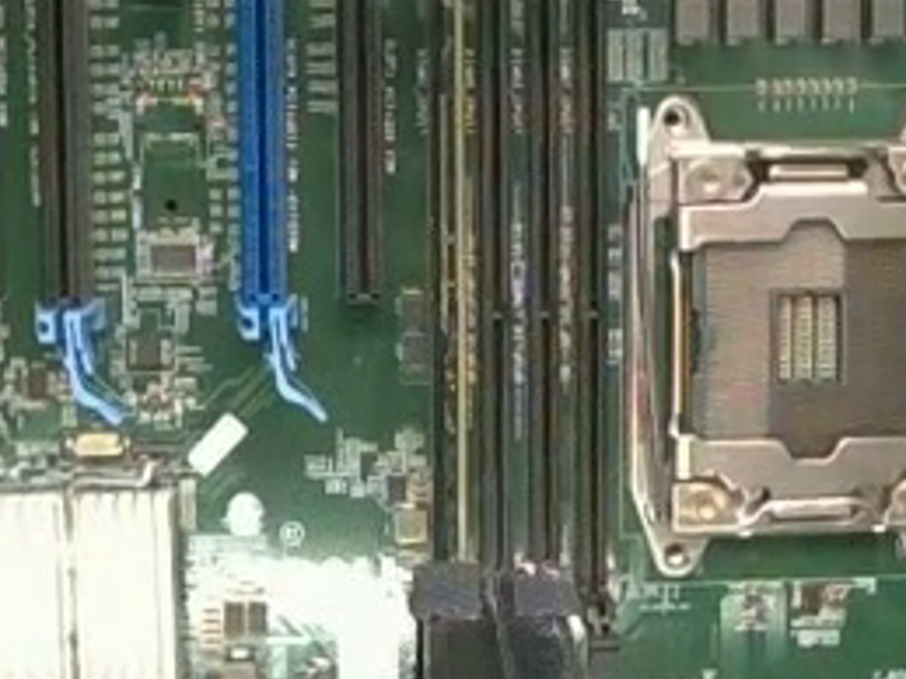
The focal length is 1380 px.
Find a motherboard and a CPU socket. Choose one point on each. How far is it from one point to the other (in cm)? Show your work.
Motherboard: pixel (334, 344), depth ≈ 29.4 cm
CPU socket: pixel (809, 323), depth ≈ 29.6 cm
Difference across the image ≈ 10.2 cm
Depth difference = 29.6 - 29.4 = 0.2 cm
Straight-line distance = √(difference across the image² + depth difference²) = √(10.2² + 0.2²) = 10.2 cm
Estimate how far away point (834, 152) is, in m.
0.29
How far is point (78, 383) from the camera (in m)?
0.28
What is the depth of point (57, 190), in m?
0.28
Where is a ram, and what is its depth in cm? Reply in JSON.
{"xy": [508, 309], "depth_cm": 29.4}
